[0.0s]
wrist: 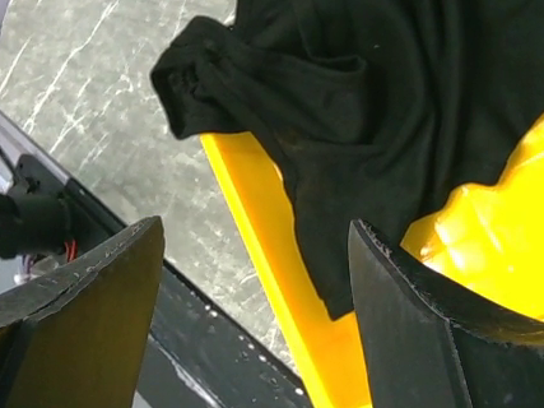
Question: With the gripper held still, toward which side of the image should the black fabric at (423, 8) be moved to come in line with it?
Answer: Left

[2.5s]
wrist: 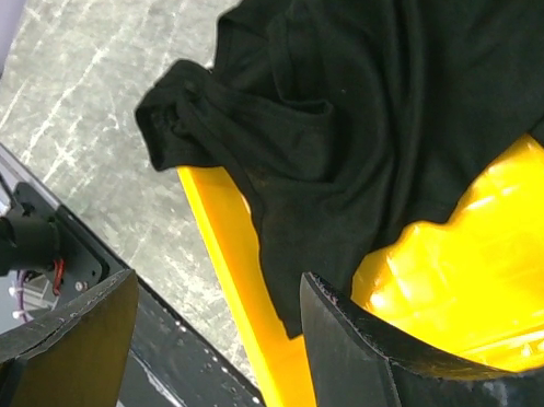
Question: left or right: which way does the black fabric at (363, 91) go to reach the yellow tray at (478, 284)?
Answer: Right

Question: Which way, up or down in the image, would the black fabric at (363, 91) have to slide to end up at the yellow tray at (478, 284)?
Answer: Down

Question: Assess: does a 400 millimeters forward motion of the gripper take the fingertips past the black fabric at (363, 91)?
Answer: Yes

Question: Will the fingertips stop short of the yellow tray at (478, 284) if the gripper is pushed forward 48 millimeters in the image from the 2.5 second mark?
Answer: Yes

